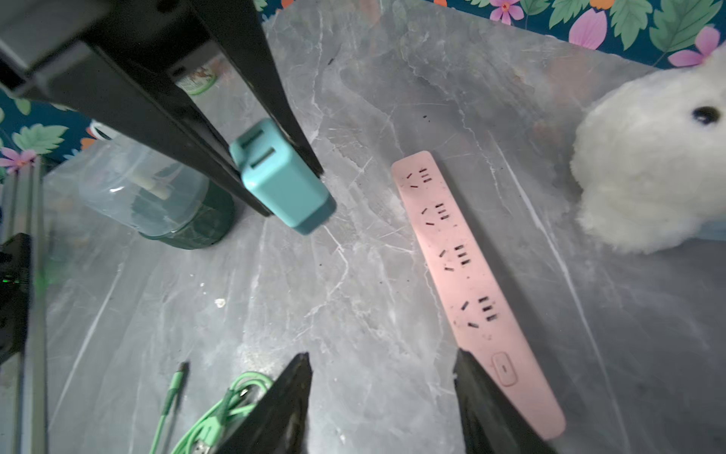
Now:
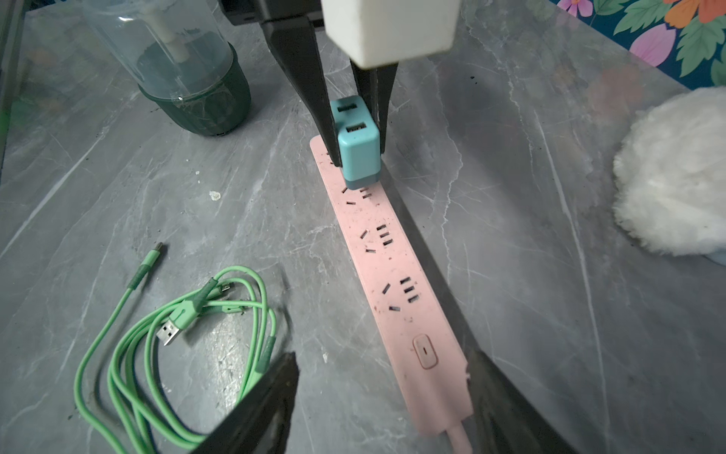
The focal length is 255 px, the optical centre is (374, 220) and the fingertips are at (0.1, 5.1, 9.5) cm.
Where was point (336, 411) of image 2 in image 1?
out of view
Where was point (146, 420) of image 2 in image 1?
out of view
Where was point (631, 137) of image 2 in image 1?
[577, 144]
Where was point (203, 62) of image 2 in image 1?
[184, 195]
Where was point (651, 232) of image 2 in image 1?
[616, 237]
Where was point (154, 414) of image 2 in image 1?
out of view
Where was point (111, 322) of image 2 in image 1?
[153, 450]
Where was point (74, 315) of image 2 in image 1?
[123, 451]
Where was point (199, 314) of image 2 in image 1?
[224, 425]
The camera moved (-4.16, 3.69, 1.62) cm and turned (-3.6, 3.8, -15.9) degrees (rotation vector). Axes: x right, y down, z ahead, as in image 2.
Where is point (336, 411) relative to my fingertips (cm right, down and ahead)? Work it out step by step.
In image 1: out of view, so can't triangulate
Depth ≈ 17.1 cm
Right of the camera ≈ -2.6 cm
Down from the camera ≈ 12.0 cm
Offset = (right, down, depth) - fingertips = (-2.6, 12.0, 17.1) - (0.1, 5.1, 9.5) = (-2.7, 6.9, 7.6) cm
Would the fingertips close on that exact spot? no
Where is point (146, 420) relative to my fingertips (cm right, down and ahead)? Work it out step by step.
In image 1: out of view, so can't triangulate
Depth ≈ 16.9 cm
Right of the camera ≈ -15.2 cm
Down from the camera ≈ 12.3 cm
Offset = (right, down, depth) - fingertips = (-15.2, 12.3, 16.9) - (0.1, 5.1, 9.5) = (-15.3, 7.2, 7.4) cm
Would the fingertips close on that exact spot? no
